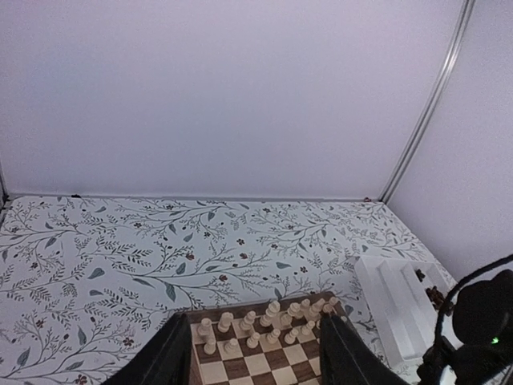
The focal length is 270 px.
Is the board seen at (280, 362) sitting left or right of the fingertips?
Going by the photo, right.

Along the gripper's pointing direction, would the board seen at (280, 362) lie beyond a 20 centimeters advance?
no

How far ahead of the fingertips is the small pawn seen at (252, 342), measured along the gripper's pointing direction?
15.3 centimeters from the fingertips.

